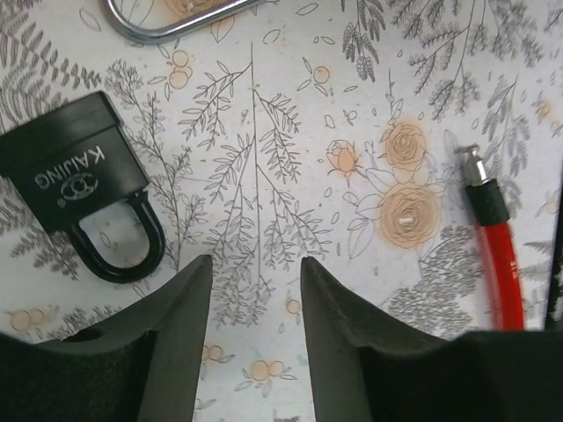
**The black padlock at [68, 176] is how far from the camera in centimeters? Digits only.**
16.2

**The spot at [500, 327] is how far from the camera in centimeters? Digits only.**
25.6

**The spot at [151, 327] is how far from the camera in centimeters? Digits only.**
7.8

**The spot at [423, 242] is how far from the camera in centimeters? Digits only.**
23.6

